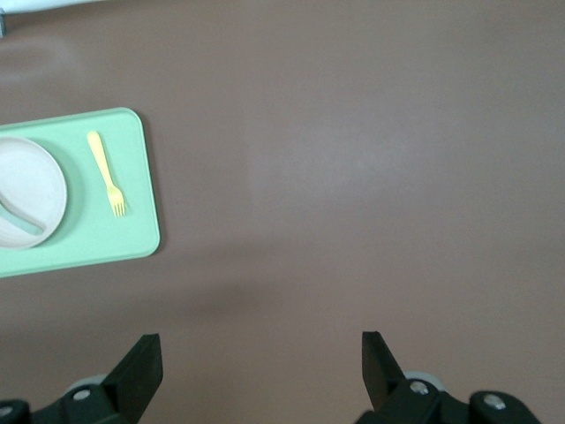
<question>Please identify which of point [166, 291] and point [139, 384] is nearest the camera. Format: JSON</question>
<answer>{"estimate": "point [139, 384]"}</answer>
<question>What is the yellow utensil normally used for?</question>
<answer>It is used for picking up and eating food.</answer>
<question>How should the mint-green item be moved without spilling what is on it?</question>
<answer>Keep it level and lift it slowly by its edges.</answer>
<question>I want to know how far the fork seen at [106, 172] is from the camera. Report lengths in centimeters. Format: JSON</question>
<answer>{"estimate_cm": 60.8}</answer>
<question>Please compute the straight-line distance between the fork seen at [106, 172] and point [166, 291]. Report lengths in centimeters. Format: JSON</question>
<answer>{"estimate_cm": 23.8}</answer>
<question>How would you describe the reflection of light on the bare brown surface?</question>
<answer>Soft, diffuse glare</answer>
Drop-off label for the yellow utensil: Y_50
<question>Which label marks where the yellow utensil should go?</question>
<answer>Y_50</answer>
